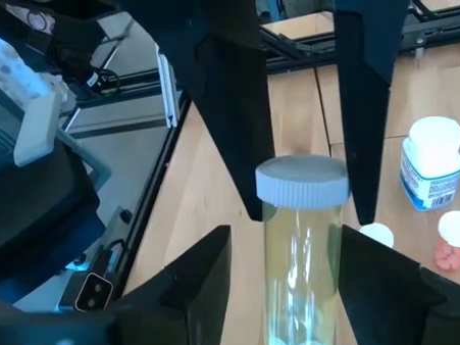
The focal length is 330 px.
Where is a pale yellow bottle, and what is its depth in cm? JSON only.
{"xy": [302, 182], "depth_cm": 7.9}
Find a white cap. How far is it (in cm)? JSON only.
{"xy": [458, 228], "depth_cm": 24.2}
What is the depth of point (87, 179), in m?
0.986
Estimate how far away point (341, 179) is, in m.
0.082
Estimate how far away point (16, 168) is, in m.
1.020
